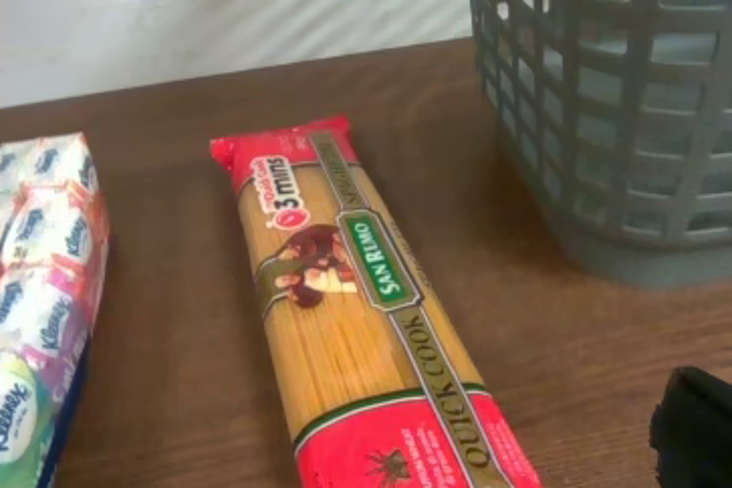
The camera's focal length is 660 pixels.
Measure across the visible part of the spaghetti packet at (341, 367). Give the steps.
Physical size ≈ 8.3 cm
Opposite edges: (283, 401), (443, 311)
Size in the image = sqrt((443 - 283)^2 + (401 - 311)^2) = 184 px
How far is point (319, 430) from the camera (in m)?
0.257
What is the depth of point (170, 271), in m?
0.389
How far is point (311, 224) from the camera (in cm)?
35.9
